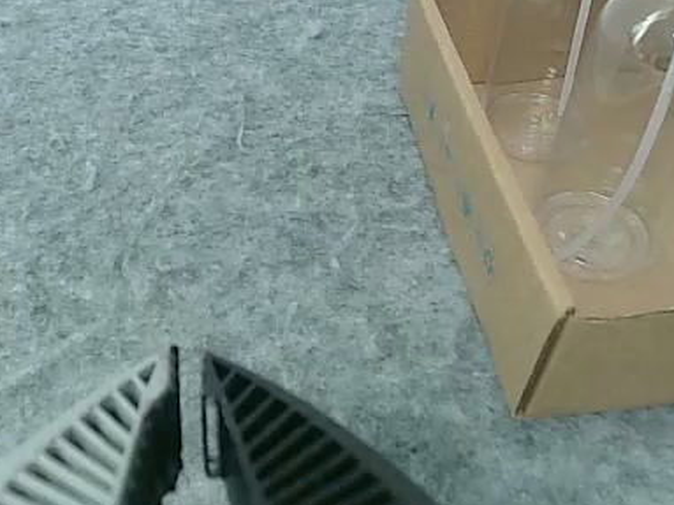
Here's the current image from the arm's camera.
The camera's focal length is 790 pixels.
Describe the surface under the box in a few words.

Grey, felt-like fabric

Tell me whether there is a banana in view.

No, there is no banana in view.

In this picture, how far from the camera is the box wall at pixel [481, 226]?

around 240 mm

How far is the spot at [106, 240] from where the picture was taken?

around 271 mm

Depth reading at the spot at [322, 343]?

around 246 mm

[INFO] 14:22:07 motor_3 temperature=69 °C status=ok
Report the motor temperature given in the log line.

The motor temperature is 69 °C.

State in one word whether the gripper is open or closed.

Closed

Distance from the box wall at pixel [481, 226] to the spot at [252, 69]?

around 145 mm

